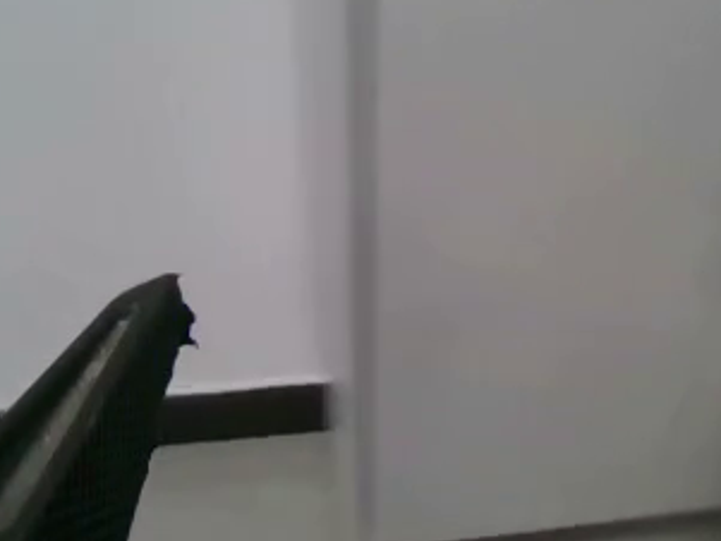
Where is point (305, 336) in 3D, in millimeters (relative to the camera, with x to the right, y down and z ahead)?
(-56, 66, 781)

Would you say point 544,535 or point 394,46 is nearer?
point 394,46

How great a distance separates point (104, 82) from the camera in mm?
626

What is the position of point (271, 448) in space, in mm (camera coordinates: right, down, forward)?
(-95, 189, 820)

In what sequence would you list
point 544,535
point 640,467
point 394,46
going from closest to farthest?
point 394,46, point 640,467, point 544,535

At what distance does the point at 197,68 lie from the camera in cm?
62.8

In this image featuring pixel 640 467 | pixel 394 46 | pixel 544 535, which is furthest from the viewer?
pixel 544 535

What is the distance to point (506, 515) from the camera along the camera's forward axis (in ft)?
1.93

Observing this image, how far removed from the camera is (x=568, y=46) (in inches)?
14.92

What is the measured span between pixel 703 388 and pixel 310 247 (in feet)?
1.18

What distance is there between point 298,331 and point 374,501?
0.26m

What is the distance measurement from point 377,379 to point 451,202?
0.13 meters

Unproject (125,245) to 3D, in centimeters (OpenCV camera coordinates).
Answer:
(-20.6, -2.1, 70.2)

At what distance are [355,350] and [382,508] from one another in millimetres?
160

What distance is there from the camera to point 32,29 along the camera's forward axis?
60.0 cm

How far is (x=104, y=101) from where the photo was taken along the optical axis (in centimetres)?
63.4

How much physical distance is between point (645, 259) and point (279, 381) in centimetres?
44.8

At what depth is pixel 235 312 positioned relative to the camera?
0.76m

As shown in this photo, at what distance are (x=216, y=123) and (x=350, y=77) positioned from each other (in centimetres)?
30.7

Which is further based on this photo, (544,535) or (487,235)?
(544,535)

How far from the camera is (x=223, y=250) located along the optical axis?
717 mm

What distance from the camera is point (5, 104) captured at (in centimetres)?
62.6

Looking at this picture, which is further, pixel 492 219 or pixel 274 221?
pixel 274 221
